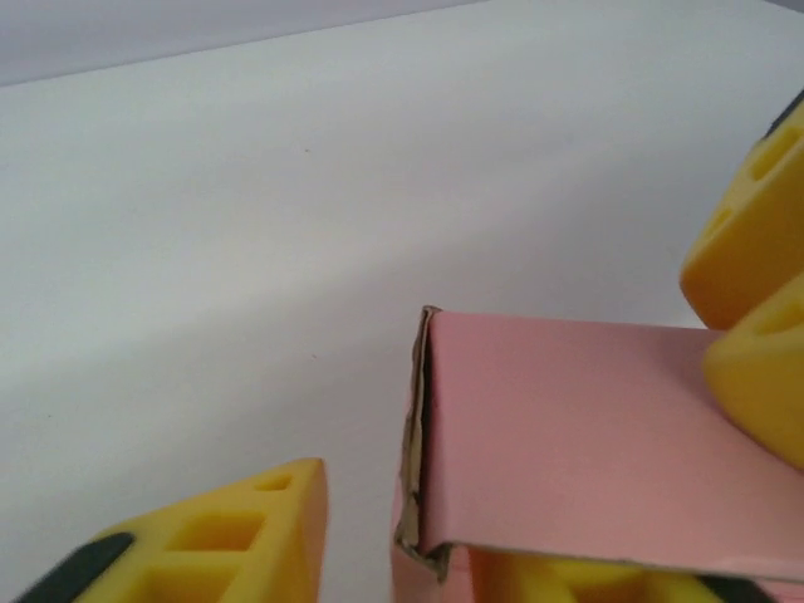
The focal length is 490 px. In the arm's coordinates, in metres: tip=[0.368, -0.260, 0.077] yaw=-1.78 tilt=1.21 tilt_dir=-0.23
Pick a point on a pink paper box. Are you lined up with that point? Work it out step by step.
Pink paper box: pixel (532, 476)
Spot straight below the gripper: (393, 578)
Offset right in the picture ≈ 0.014 m
Offset up in the picture ≈ -0.011 m (measured in the arm's xy plane; from this camera angle, the point appears above the landing spot)
Picture right, in the arm's axes = (cos(yaw), sin(yaw)) = (cos(-1.78), sin(-1.78)) = (-0.208, -0.978)
Picture up, in the arm's axes = (-sin(yaw), cos(yaw)) = (0.978, -0.208)
Move = offset right × picture right + offset up × picture up = 0.014 × (-0.208, -0.978) + (-0.011) × (0.978, -0.208) = (-0.014, -0.011) m
Goal = tip + move = (0.368, -0.260) + (-0.014, -0.011) = (0.354, -0.271) m
Distance to move = √((-0.014)² + (-0.011)²) = 0.018 m
Lined up (within 0.02 m)? 0.018 < 0.02, so yes
